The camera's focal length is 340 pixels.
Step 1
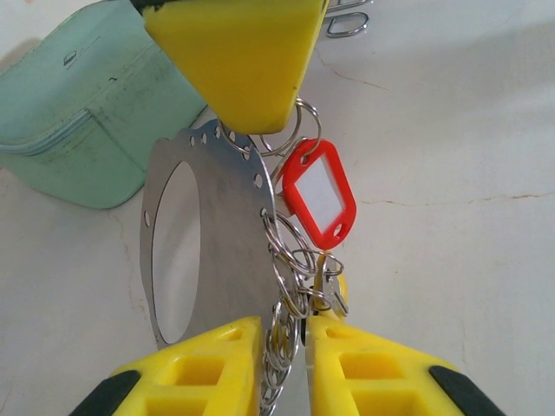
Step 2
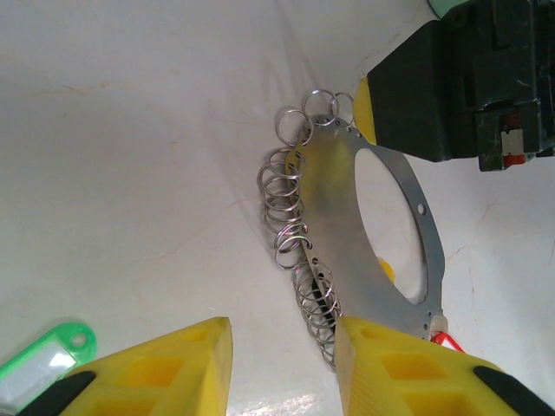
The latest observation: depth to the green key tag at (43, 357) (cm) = 14.1
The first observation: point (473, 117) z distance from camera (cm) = 24.7
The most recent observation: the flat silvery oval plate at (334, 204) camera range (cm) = 21.9
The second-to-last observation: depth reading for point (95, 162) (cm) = 28.6
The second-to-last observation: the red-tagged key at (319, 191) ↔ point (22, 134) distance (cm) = 28.2
